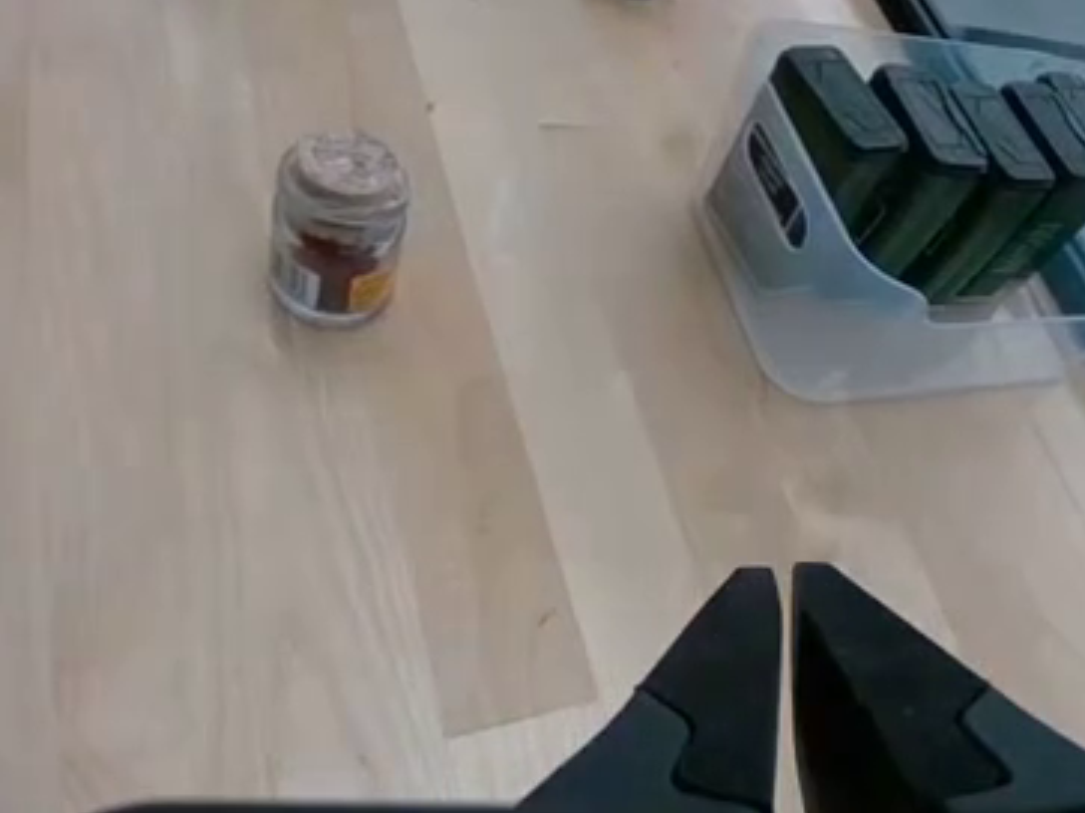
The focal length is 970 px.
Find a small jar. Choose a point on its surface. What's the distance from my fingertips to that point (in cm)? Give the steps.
Where the fingertips would meet: pixel (781, 598), depth ~ 10.9 cm
Small jar: pixel (339, 219), depth ~ 29.3 cm
Ahead = object depth - fingertip depth = 29.3 - 10.9 = 18.4 cm
Right of the fingertips ~ -11.6 cm
Down from the fingertips ~ -8.3 cm
Distance = sqrt(ahead**2 + right**2 + down**2) = sqrt(18.4**2 + (-11.6)**2 + (-8.3)**2) = 23.3 cm
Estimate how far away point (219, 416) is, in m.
0.298
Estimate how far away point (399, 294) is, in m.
0.348
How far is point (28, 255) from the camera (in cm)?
30.2
